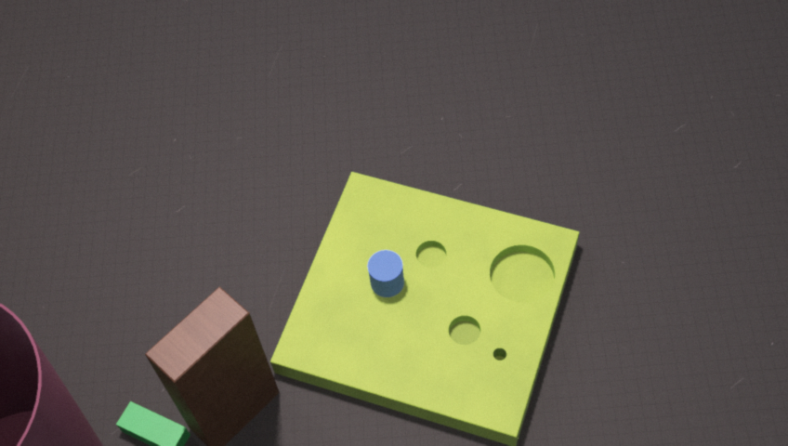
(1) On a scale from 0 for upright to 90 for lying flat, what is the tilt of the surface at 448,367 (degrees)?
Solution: 90
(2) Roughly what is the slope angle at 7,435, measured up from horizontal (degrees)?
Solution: 0
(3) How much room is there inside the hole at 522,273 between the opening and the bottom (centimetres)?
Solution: 1.1
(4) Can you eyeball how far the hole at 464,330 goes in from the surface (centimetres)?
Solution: 1.0
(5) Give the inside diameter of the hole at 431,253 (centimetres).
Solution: 2.3
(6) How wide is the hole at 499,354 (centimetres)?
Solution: 1.0
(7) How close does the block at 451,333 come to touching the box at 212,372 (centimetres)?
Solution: 0.8
